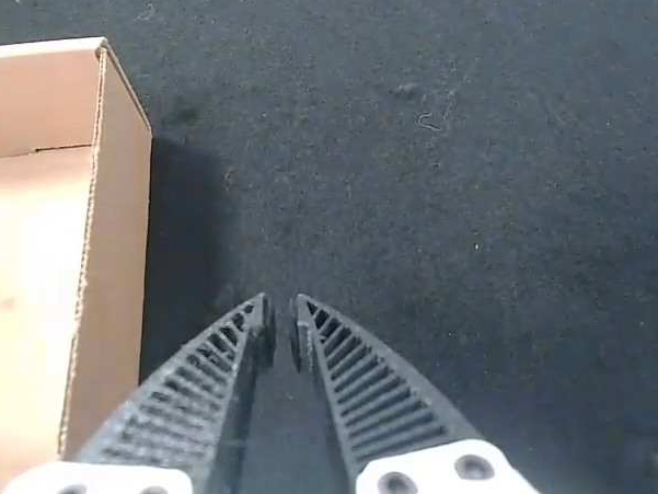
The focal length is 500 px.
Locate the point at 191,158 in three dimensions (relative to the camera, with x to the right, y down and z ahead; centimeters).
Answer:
(-5.8, -3.7, 20.8)

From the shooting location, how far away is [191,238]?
19.2cm

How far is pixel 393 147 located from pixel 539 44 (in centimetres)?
8.8

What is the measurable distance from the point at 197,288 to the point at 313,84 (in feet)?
0.347

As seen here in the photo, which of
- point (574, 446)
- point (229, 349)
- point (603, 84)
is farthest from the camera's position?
point (603, 84)

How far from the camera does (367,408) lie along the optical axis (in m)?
0.093

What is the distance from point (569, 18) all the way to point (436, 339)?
17.0 cm

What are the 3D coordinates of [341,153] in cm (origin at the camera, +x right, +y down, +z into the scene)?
(0.5, -3.9, 20.7)

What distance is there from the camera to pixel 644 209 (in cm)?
19.1

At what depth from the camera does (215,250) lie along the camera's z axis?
0.622ft

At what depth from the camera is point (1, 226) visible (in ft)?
0.637

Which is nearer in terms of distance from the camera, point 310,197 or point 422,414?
point 422,414

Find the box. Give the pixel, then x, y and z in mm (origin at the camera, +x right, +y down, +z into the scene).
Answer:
(43, 241), at (-111, -2, 191)

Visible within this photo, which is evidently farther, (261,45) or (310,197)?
(261,45)

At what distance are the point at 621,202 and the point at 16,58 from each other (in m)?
0.222

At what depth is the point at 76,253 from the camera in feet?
0.617

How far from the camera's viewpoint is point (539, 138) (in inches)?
8.13

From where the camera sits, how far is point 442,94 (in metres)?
0.218
